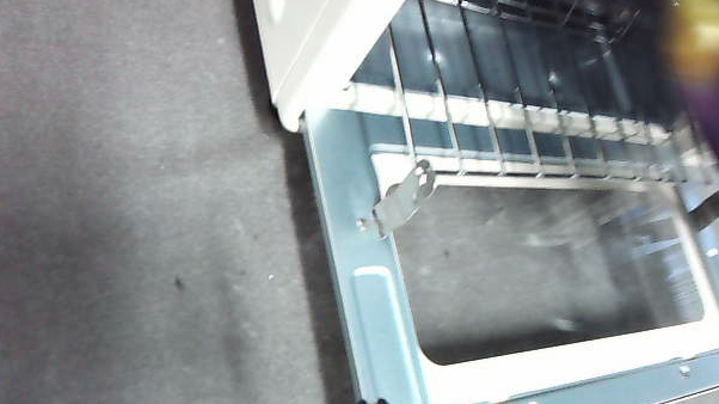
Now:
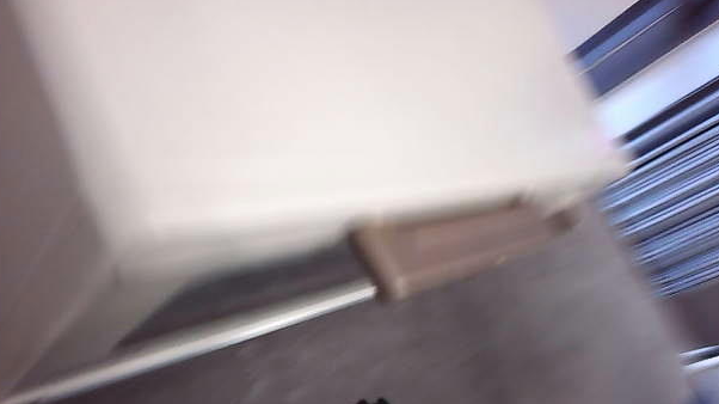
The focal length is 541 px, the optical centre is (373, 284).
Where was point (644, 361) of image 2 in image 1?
out of view
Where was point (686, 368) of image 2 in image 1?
out of view
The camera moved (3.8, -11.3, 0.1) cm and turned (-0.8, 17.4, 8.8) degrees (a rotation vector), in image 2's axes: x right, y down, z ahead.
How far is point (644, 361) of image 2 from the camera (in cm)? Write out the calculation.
Match in image 1: out of view, so can't triangulate
Depth by eye ~ 73.2 cm
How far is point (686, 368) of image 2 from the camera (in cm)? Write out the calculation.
Match in image 1: out of view, so can't triangulate
Depth by eye ~ 81.5 cm
